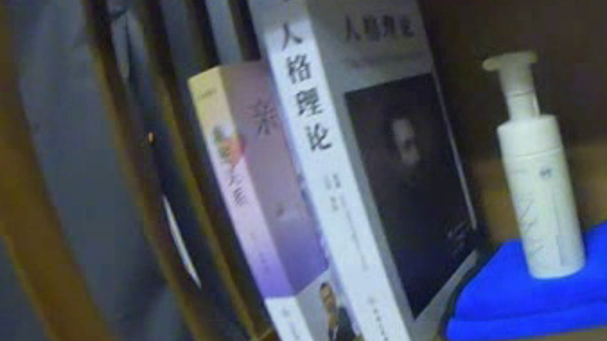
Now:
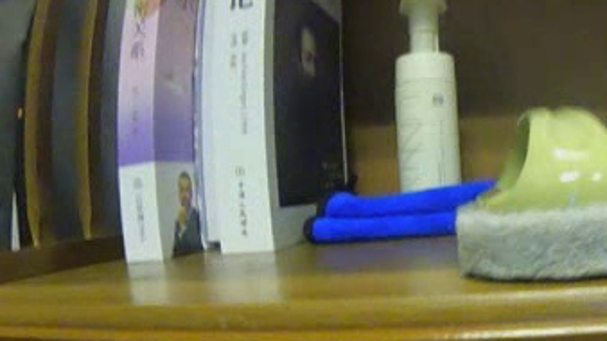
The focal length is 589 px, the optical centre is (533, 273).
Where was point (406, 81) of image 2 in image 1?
[512, 154]
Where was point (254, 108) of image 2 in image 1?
[367, 244]
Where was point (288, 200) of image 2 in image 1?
[419, 306]
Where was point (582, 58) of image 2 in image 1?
out of view
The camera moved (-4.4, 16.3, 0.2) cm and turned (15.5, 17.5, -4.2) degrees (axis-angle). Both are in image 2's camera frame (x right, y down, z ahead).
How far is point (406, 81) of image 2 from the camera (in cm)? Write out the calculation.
Same point in image 1: (512, 154)
Lens distortion: too large to triangulate
Depth by eye ≈ 38.6 cm
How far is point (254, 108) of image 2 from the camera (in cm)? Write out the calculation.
Same point in image 1: (367, 244)
Lens distortion: too large to triangulate
Depth by eye ≈ 29.4 cm
